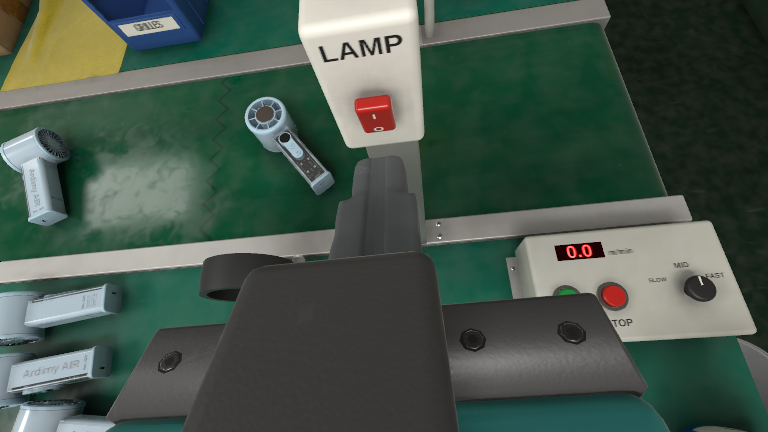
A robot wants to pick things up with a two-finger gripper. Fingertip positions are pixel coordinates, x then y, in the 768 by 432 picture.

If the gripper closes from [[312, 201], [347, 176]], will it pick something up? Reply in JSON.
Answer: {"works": false, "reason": "off_balance"}

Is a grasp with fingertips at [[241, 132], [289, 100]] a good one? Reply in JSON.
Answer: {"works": false, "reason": "slips"}

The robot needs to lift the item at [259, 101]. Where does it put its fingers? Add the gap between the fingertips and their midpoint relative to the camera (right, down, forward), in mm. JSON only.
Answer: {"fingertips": [[278, 160], [305, 135]], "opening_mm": 55, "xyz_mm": [-137, -102, 530]}

